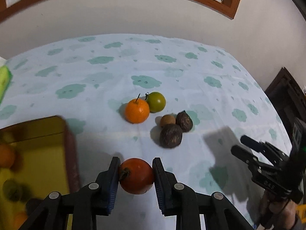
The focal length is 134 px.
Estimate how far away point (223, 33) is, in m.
0.607
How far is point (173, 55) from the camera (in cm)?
37.3
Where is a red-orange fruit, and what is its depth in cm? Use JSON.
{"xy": [136, 175], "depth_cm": 9.8}
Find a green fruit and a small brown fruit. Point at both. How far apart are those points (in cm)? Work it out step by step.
Green fruit: at (155, 101), depth ≈ 21.7 cm
Small brown fruit: at (168, 120), depth ≈ 20.9 cm
Difference across the image ≈ 3.6 cm
Depth difference = 21.7 - 20.9 = 0.8 cm
Total distance = √(difference across the image² + depth difference²) = √(3.6² + 0.8²) = 3.7 cm
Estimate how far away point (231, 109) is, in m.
0.276
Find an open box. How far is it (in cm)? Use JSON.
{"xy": [26, 131], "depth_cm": 15.8}
